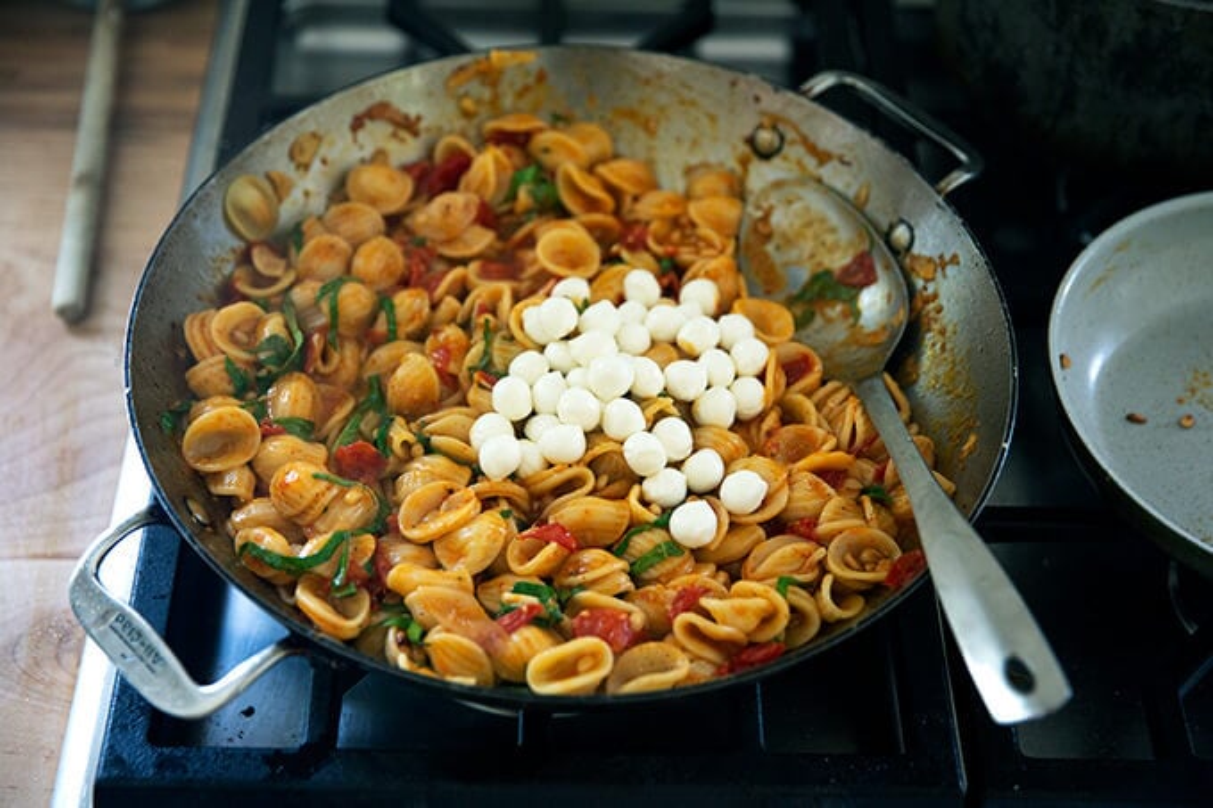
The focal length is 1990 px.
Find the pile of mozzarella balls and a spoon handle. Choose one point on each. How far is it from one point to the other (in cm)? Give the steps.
Pile of mozzarella balls: at (614, 387), depth ≈ 73.2 cm
Spoon handle: at (973, 585), depth ≈ 61.2 cm
Offset in the image plane ≈ 12.6 cm
Depth offset = 73.2 - 61.2 = 12.0 cm
Distance = sqrt(offset in the image plane^2 + depth offset^2) = sqrt(12.6^2 + 12.0^2) = 17.4 cm
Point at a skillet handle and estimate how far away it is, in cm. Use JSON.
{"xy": [148, 643], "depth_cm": 62.1}
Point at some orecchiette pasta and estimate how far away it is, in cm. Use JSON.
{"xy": [536, 423], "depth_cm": 72.9}
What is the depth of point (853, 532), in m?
0.695
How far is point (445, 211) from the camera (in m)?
0.791
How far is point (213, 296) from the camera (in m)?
0.753
